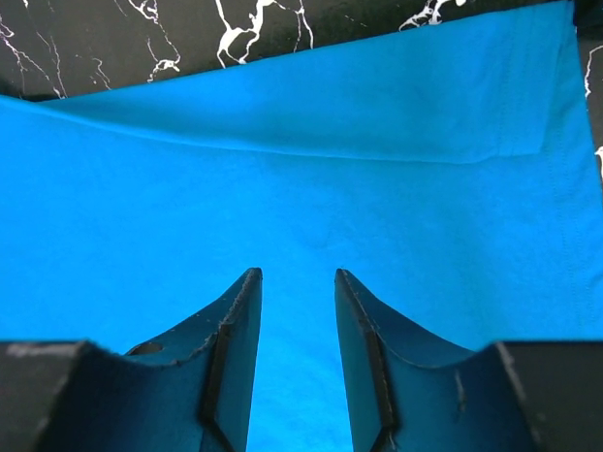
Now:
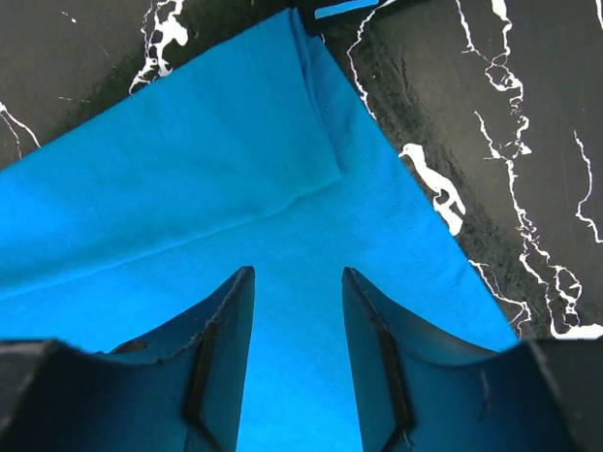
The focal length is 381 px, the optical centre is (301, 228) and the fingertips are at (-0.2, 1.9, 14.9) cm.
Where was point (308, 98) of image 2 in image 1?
[553, 79]
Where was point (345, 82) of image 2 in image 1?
[579, 76]
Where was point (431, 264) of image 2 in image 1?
[577, 258]
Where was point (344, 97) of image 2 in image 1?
[571, 88]
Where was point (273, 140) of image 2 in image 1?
[498, 103]
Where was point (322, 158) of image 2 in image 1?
[534, 132]
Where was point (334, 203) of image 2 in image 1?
[519, 172]
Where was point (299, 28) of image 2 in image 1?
[569, 18]
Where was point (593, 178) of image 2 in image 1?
out of view
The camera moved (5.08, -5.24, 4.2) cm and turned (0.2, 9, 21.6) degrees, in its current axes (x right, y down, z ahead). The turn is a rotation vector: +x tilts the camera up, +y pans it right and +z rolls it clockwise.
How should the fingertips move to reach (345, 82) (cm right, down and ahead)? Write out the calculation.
Same point in image 1: (579, 76)
Lens distortion: small
Without the rotation = (579, 76) rotated by (-0.2, -9, -21.6) degrees = (431, 16)
Disparity in x = 431 − 345 = 86 px
Pixels from centre = 431 − 301 = 130 px
Depth = (focal length × move right − pixels from centre × move ahead) ÷ disparity = (381 × 5.08 − 130 × 4.2) ÷ 86 = (1935.48 − 546) ÷ 86 = 1389.48 ÷ 86 = 16.2 cm
Right of the camera = (x − centre x) × depth ÷ focal length = (345 − 301) × 16.2 ÷ 381 = 1.9 cm
Down from the camera = (y − centre y) × depth ÷ focal length = (82 − 228) × 16.2 ÷ 381 = -6.2 cm
Offset = (right, down, depth) − fingertips = (1.9, -6.2, 16.2) − (-0.2, 1.9, 14.9) = (2.1, -8.1, 1.3) cm
Between the fingers? no
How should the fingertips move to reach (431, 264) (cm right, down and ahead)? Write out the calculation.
Same point in image 1: (577, 258)
Lens distortion: small
Without the rotation = (577, 258) rotated by (-0.2, -9, -21.6) degrees = (488, 173)
Disparity in y = 173 − 264 = -91 px
Pixels from centre = 173 − 228 = -55 px
Depth = (focal length × move down − pixels from centre × move ahead) ÷ disparity = (381 × (-5.24) − (-55) × 4.2) ÷ (-91) = (-1996.44 − (-231)) ÷ (-91) = -1765.44 ÷ (-91) = 19.4 cm
Right of the camera = (x − centre x) × depth ÷ focal length = (431 − 301) × 19.4 ÷ 381 = 6.6 cm
Down from the camera = (y − centre y) × depth ÷ focal length = (264 − 228) × 19.4 ÷ 381 = 1.8 cm
Offset = (right, down, depth) − fingertips = (6.6, 1.8, 19.4) − (-0.2, 1.9, 14.9) = (6.8, -0.1, 4.5) cm
Between the fingers? no
